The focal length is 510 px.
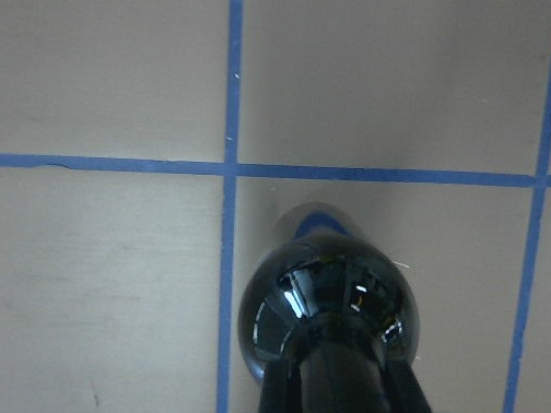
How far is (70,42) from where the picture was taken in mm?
373

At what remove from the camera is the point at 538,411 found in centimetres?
41.8

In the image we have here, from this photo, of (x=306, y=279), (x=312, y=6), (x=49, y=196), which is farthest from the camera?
(x=49, y=196)

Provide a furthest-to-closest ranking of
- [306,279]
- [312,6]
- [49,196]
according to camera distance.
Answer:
[49,196] > [312,6] > [306,279]

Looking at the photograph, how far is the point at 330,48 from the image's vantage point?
0.37 metres

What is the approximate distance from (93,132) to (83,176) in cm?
3.4

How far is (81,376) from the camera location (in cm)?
41.7

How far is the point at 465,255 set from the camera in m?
0.40

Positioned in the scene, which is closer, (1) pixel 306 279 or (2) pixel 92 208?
(1) pixel 306 279

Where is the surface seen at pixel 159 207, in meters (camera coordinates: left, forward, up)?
(0.089, 0.393, 0.000)

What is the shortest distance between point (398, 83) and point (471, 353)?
0.23 m

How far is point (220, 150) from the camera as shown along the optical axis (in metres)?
0.39

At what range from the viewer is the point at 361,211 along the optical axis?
391mm

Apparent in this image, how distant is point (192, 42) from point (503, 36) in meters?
0.23

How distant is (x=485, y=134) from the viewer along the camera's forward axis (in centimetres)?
38.0

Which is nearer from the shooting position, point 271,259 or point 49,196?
point 271,259

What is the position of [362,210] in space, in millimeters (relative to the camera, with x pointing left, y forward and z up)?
(-68, 391, -3)

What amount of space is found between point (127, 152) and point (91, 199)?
4.6 centimetres

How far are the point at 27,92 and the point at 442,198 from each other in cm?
32.1

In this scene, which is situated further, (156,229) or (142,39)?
(156,229)

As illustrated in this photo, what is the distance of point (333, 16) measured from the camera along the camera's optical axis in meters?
0.37

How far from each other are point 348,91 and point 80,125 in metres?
0.20

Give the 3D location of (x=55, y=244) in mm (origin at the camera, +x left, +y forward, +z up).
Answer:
(170, 399, -29)
